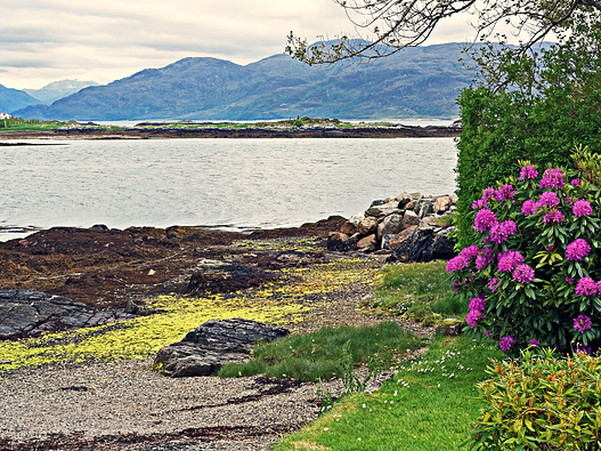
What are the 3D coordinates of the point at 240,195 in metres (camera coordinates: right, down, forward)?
(-5.64, -2.77, 61.83)

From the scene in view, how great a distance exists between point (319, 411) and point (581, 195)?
467 centimetres

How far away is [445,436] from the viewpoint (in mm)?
7711

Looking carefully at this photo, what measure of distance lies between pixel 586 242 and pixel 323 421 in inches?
158

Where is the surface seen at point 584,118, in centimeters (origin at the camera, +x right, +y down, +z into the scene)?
(443, -167, 1018)

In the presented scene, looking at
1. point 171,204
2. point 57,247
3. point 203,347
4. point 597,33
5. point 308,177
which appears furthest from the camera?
point 308,177

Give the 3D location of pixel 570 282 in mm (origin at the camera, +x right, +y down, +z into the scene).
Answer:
(3333, 703, 8041)

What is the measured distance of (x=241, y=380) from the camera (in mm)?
12469

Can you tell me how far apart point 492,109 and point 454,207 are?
17857 mm

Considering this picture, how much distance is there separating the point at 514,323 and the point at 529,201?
1.69 m

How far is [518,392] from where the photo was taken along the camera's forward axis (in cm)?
529

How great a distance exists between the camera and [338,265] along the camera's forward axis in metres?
26.4

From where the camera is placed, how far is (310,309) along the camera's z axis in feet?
61.6

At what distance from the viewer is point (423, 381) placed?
33.4 ft

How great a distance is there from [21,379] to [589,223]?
11.7 metres

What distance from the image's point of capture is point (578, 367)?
550 centimetres

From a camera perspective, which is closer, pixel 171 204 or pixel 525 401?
pixel 525 401

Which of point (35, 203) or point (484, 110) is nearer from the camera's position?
point (484, 110)

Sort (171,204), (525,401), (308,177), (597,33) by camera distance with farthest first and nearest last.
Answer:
(308,177) > (171,204) > (597,33) > (525,401)

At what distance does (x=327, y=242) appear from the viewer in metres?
31.7

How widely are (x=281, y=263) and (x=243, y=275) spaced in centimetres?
394

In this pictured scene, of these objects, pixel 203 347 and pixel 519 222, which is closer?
pixel 519 222

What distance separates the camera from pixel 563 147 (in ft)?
33.0
